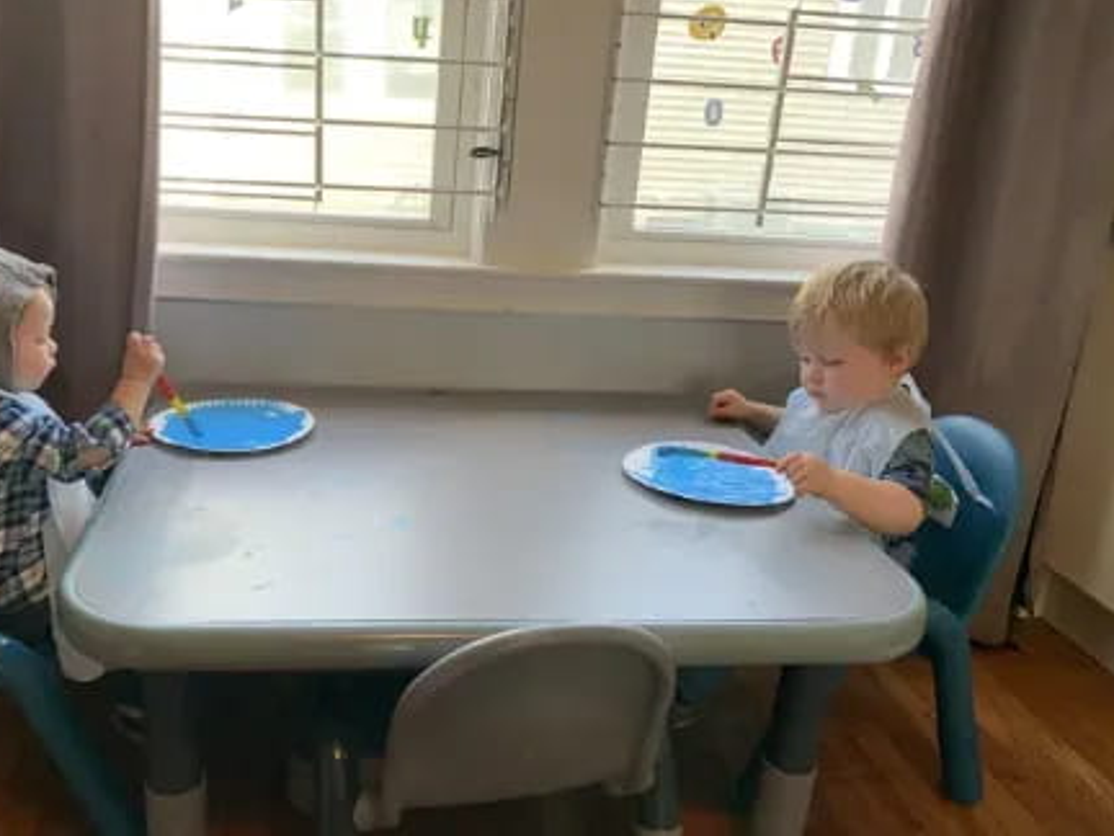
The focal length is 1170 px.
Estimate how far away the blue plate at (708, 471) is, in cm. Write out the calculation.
Opposite edges: (621, 464), (792, 486)
Real size ≈ 22.0 cm
Apparent size = √((792 - 621)² + (486 - 464)²) = 172 px
Distance from the camera = focal length × real size / apparent size = 1170 × 22.0 / 172 = 149.7 cm
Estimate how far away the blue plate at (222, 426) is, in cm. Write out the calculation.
Opposite edges: (149, 425), (315, 425)
Real size ≈ 22.2 cm
Apparent size = 315 - 149 = 166 px
Distance from the camera = focal length × real size / apparent size = 1170 × 22.2 / 166 = 156.5 cm
